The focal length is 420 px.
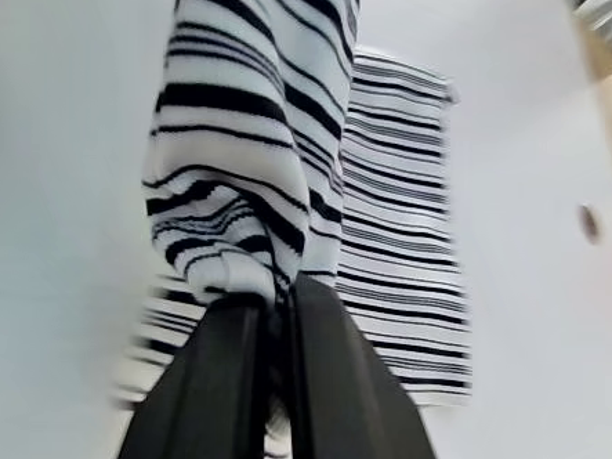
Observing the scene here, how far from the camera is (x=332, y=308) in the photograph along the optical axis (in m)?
0.079

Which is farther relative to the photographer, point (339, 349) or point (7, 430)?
point (7, 430)

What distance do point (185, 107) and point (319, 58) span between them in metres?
0.043

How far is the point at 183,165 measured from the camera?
3.75 inches

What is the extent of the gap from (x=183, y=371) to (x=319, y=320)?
0.025 m

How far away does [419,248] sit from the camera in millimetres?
273

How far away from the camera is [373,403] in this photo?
6.3 cm

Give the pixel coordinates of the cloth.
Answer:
(253, 151)

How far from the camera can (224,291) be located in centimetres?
8.5

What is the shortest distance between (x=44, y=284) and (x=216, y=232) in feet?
0.383

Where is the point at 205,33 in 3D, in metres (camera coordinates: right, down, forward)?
(-0.024, -0.047, 0.102)

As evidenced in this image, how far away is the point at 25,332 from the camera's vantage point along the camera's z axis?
15.9 cm

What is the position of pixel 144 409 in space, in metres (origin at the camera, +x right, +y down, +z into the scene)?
(-0.025, 0.027, 0.062)

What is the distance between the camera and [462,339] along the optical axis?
10.76 inches

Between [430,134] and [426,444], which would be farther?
[430,134]

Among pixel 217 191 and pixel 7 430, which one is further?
pixel 7 430

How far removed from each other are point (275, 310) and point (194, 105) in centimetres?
5.0

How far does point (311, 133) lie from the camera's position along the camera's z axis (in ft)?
0.375
